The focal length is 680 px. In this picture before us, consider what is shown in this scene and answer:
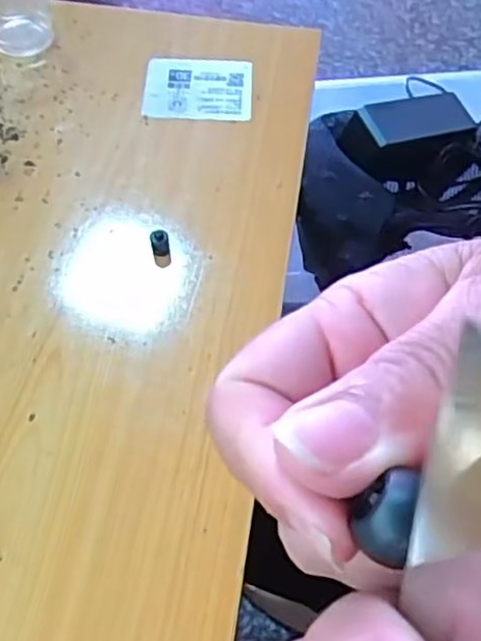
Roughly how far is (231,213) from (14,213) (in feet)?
0.345

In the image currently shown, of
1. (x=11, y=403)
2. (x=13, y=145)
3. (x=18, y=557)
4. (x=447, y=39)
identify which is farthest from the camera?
(x=447, y=39)

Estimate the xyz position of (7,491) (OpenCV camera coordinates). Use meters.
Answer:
(-0.088, 0.064, 0.260)

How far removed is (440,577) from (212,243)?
23.4 centimetres

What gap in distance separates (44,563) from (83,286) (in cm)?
12.0

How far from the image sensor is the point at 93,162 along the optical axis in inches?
13.79

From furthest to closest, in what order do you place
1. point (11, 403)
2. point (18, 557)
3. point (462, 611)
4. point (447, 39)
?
point (447, 39)
point (11, 403)
point (18, 557)
point (462, 611)

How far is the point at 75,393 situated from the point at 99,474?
3.6 centimetres

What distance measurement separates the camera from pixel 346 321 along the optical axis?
14.0cm

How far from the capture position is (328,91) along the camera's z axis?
2.537ft

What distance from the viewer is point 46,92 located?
0.380 metres

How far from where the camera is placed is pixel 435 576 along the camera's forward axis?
106 millimetres

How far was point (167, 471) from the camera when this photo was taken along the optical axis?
0.264 meters

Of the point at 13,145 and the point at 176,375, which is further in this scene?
the point at 13,145

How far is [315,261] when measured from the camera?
1.964ft

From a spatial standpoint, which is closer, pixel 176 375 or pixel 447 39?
pixel 176 375

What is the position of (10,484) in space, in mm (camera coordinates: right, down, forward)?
(-87, 62, 262)

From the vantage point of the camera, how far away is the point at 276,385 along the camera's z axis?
0.134m

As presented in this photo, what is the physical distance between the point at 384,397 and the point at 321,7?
1306mm

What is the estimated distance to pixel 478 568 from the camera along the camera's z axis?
104 mm

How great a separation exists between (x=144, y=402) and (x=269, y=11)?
1.185 metres

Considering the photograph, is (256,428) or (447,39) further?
(447,39)

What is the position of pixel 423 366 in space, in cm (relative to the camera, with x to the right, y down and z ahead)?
(3.2, 0.8, 11.8)
